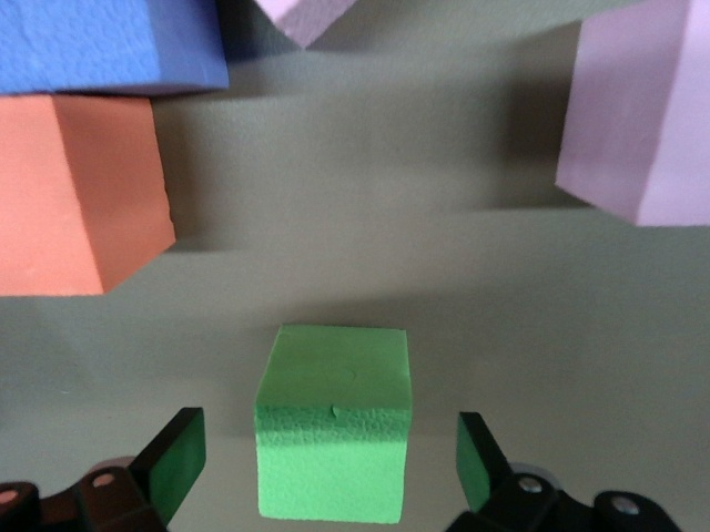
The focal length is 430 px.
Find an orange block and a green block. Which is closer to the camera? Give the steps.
Orange block: pixel (77, 194), depth: about 13.0 cm
Green block: pixel (333, 433), depth: about 16.1 cm
Comparison: 13.0 < 16.1
Closer: orange block
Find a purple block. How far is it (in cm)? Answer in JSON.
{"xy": [637, 111], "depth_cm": 12.9}
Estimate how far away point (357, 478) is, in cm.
16.8
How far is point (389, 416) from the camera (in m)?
0.158
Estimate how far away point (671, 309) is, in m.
0.206
